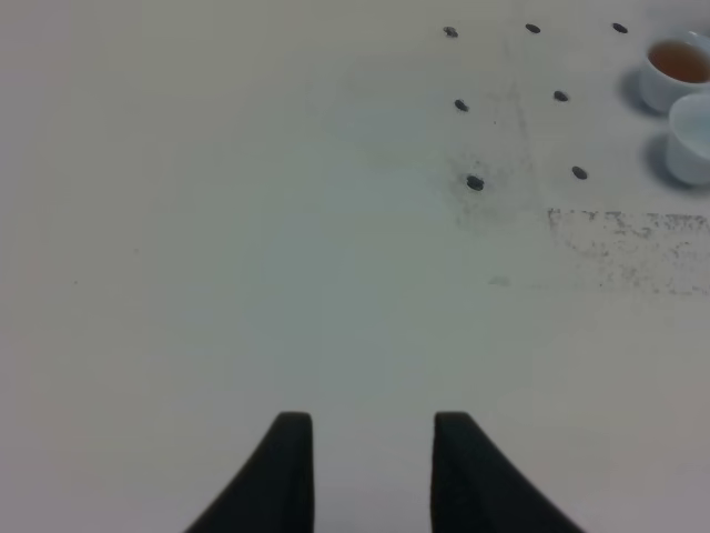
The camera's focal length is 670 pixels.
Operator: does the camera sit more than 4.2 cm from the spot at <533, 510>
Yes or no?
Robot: yes
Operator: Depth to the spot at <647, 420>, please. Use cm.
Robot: 36 cm
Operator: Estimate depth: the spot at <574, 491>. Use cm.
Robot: 34 cm
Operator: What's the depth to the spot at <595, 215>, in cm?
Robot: 43 cm
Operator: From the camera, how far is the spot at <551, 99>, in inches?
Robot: 19 in
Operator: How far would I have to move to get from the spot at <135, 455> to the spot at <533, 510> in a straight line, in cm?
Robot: 28 cm
